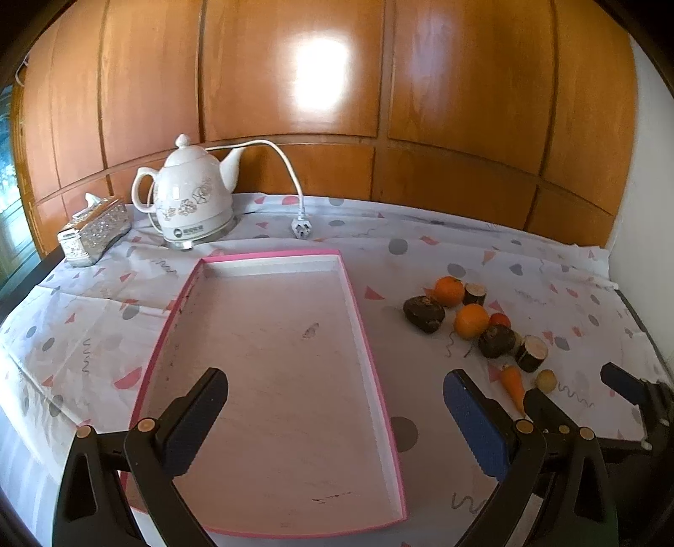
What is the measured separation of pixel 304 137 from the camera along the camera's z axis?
0.445m

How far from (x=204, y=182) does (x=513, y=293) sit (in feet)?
1.726

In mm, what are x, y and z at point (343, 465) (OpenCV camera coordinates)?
(6, 122, 153)

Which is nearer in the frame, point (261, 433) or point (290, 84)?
point (261, 433)

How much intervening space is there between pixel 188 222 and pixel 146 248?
0.388ft

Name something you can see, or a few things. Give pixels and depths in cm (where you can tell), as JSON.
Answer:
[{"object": "white kettle", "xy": [191, 200], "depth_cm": 35.4}, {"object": "tissue box", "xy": [94, 229]}, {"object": "wood panelling", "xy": [295, 83], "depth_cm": 36.8}, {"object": "pink tray", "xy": [359, 334], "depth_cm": 22.7}]

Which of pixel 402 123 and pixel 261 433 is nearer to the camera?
pixel 261 433

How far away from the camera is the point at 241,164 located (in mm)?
477

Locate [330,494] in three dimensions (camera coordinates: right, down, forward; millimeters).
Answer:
(-3, 136, 135)

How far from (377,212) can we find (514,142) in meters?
0.356

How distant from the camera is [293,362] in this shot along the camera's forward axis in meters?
0.224

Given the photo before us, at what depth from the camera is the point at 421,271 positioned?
359 mm

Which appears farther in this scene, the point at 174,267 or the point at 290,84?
the point at 290,84

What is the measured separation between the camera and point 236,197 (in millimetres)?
501

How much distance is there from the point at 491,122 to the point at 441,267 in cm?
34.2

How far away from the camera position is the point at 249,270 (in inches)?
12.70

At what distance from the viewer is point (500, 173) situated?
1.412ft

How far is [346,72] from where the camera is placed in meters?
0.349
